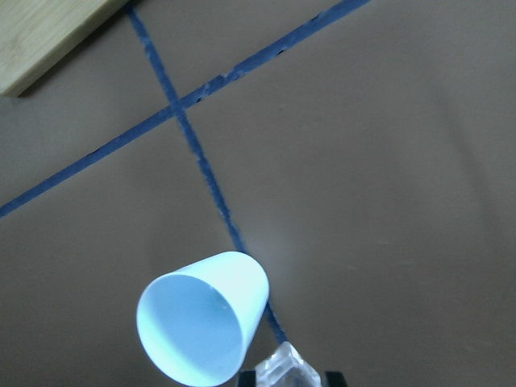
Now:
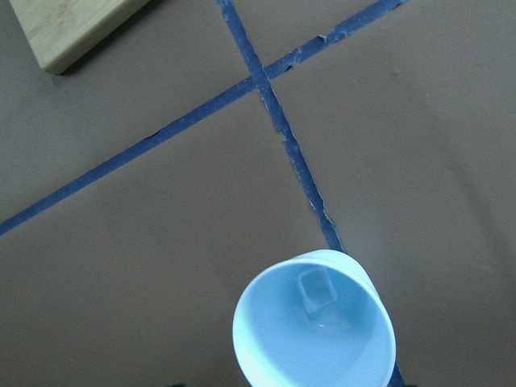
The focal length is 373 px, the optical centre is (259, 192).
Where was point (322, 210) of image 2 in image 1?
[229, 218]
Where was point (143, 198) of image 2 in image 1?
[90, 204]
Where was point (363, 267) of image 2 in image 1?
[260, 264]
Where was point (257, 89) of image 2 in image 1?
[175, 117]
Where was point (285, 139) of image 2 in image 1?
[198, 158]
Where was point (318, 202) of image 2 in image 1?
[226, 212]
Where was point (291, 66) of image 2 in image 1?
[200, 98]
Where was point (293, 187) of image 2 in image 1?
[206, 198]
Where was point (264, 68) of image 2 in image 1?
[179, 99]
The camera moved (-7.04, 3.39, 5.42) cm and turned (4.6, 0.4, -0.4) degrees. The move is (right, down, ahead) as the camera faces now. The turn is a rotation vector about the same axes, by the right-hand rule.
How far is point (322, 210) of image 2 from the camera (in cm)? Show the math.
In image 1: (229, 218)
Lens distortion: small
Without the rotation = (229, 218) rotated by (-4.6, -0.4, 0.4) degrees = (226, 248)
Disparity in x = 226 - 322 = -96 px
Pixels from centre = 226 - 259 = -33 px
Depth = (focal length * move right - pixels from centre * move ahead) / disparity = (373 * (-7.04) - (-33) * 5.42) / (-96) = (-2625.92 - (-178.86)) / (-96) = -2447.06 / (-96) = 25.5 cm
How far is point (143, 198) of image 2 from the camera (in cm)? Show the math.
In image 1: (90, 204)
Lens distortion: small
Without the rotation = (90, 204) rotated by (-4.6, -0.4, 0.4) degrees = (86, 233)
Disparity in x = 86 - 143 = -57 px
Pixels from centre = 86 - 259 = -173 px
Depth = (focal length * move right - pixels from centre * move ahead) / disparity = (373 * (-7.04) - (-173) * 5.42) / (-57) = (-2625.92 - (-937.66)) / (-57) = -1688.26 / (-57) = 29.6 cm
